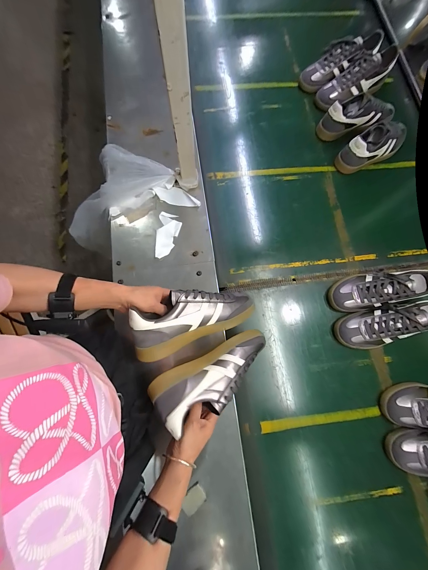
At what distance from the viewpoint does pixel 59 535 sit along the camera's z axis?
0.591ft

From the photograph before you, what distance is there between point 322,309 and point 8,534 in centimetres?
63.9

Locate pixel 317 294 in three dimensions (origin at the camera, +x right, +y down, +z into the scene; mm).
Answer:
(286, 27, 610)

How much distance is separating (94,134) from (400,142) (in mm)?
1731

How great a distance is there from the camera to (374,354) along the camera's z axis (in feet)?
1.908

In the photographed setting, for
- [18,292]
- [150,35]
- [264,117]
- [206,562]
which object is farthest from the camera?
[150,35]

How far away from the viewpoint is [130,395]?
1.284 ft

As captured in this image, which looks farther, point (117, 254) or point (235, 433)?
point (117, 254)

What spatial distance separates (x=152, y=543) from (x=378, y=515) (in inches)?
24.61

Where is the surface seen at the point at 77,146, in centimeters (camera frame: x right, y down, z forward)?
(-93.8, -95.7, 151.4)

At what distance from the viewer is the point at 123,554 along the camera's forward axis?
298 millimetres

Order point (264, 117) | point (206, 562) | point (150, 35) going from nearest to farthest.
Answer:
point (206, 562) → point (264, 117) → point (150, 35)

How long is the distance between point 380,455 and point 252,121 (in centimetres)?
102.7

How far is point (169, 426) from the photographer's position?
358mm

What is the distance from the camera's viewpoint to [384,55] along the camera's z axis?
2.385 feet

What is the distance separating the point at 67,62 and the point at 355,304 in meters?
2.622

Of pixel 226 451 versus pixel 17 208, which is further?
pixel 17 208

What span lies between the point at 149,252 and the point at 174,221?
114 millimetres

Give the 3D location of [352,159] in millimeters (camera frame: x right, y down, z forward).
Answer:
(420, -380, 666)

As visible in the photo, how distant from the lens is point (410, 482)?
0.497 meters

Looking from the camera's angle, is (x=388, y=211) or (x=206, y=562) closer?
(x=206, y=562)

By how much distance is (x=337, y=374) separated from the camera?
22.24 inches

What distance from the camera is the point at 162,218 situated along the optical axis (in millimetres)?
618
